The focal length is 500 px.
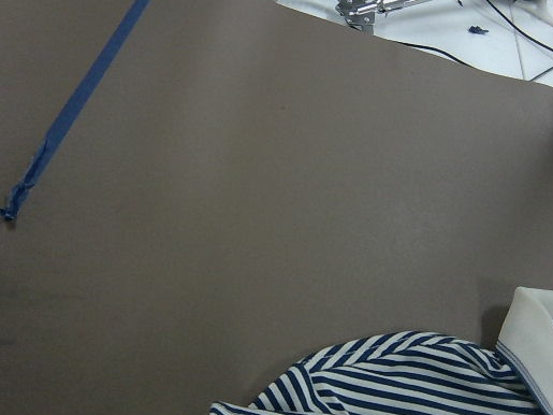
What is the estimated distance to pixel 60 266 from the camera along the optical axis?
0.246 meters

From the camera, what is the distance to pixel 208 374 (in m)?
0.232

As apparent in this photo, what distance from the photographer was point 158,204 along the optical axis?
27.7 centimetres

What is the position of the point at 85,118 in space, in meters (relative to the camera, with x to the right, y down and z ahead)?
(-0.113, -0.053, 0.299)

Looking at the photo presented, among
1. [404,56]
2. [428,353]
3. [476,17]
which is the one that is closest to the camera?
[428,353]

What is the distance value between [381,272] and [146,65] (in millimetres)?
204

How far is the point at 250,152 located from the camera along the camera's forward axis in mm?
312

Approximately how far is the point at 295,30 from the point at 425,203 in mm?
174

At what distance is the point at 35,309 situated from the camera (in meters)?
0.232

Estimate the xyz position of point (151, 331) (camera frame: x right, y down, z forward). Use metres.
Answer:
(-0.058, 0.058, 0.237)

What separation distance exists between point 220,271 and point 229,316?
0.98 inches

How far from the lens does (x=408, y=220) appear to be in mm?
309

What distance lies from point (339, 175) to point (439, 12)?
0.456m

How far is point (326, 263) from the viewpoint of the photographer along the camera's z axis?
0.278 m

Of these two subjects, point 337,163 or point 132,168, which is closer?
point 132,168

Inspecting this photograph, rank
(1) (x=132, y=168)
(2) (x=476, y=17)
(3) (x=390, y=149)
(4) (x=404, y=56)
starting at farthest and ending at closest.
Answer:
(2) (x=476, y=17), (4) (x=404, y=56), (3) (x=390, y=149), (1) (x=132, y=168)

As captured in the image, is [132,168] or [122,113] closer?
[132,168]

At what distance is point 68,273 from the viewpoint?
0.244m

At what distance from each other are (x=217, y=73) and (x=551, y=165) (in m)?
0.256

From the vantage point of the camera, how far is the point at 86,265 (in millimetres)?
249

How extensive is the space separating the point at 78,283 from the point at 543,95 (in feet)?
1.276

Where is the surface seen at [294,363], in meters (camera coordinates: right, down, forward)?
(0.009, 0.075, 0.242)
